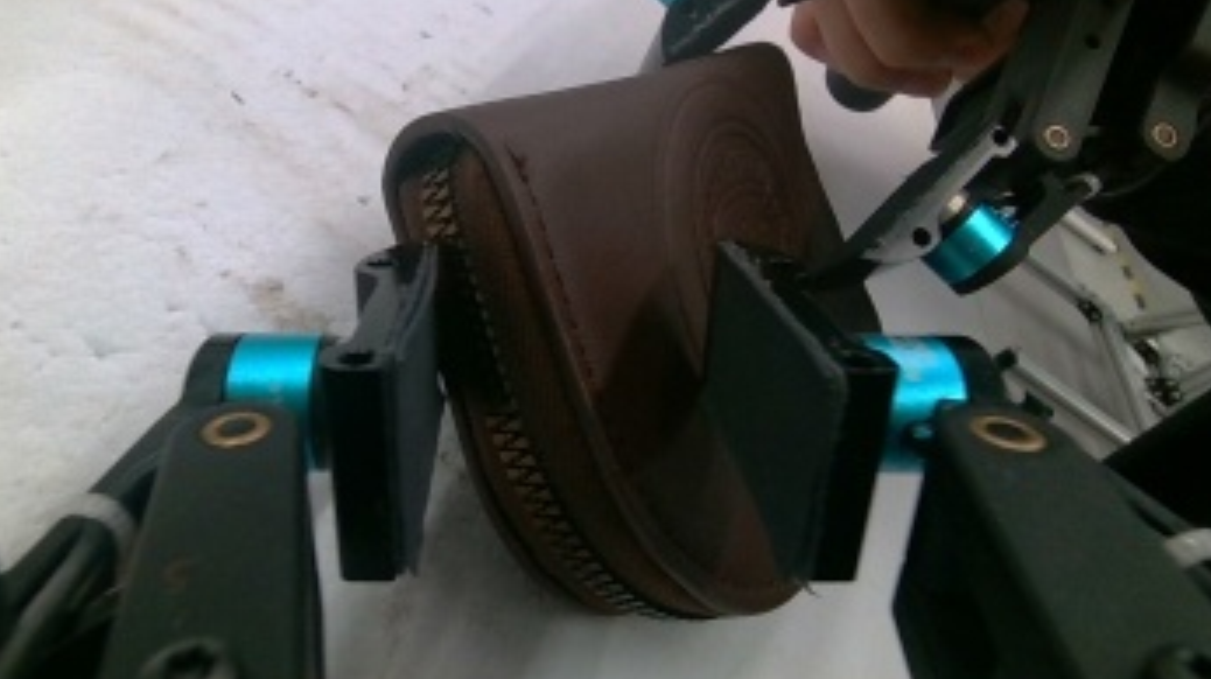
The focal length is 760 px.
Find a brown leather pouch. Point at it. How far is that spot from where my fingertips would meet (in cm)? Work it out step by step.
Where the fingertips would meet: pixel (572, 348), depth: about 11.4 cm
Brown leather pouch: pixel (575, 190), depth: about 10.4 cm
Ahead = object depth - fingertip depth = 10.4 - 11.4 = -1.0 cm
Right of the fingertips: about 0.0 cm
Down from the fingertips: about -2.2 cm
Straight-line distance = sqrt(ahead^2 + right^2 + down^2) = sqrt((-1.0)^2 + 0.0^2 + (-2.2)^2) = 2.4 cm
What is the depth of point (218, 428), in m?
0.067
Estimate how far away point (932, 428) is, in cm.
6.9
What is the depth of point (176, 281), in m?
0.123
